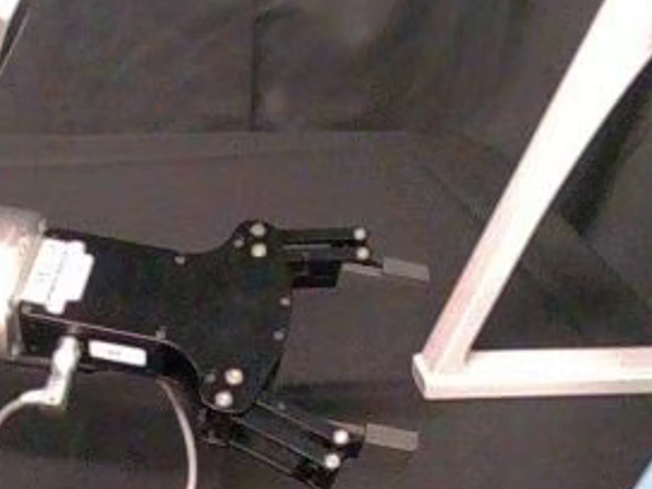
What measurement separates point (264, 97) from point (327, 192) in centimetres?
12.2

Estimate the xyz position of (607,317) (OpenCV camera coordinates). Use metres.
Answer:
(0.167, 0.046, 0.594)

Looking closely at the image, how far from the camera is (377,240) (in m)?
0.647

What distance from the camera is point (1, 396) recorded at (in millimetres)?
456

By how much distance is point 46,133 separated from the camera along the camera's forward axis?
75.1 cm

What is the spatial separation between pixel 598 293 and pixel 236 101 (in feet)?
1.058

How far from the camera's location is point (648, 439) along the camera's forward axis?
1.639 feet

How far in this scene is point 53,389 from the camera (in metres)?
0.321

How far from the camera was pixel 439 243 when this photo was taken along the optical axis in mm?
652

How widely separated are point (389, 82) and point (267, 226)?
1.445ft

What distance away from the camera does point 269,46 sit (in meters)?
0.757

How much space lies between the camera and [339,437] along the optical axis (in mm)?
326

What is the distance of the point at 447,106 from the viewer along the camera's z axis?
32.00 inches

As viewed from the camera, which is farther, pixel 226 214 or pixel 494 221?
pixel 226 214

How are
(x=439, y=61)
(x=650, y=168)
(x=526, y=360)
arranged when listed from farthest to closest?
(x=650, y=168)
(x=439, y=61)
(x=526, y=360)

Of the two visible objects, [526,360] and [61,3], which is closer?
[526,360]

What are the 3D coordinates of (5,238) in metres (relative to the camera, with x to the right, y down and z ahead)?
(-0.115, -0.003, 0.331)

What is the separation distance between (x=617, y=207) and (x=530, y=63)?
0.163m

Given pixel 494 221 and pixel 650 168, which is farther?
pixel 650 168

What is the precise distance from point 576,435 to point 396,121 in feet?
1.247

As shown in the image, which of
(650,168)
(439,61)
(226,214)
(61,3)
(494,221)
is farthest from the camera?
(650,168)

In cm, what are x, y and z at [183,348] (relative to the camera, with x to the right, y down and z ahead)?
(-5.0, 3.7, 33.0)

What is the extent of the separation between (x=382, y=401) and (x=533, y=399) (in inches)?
3.25
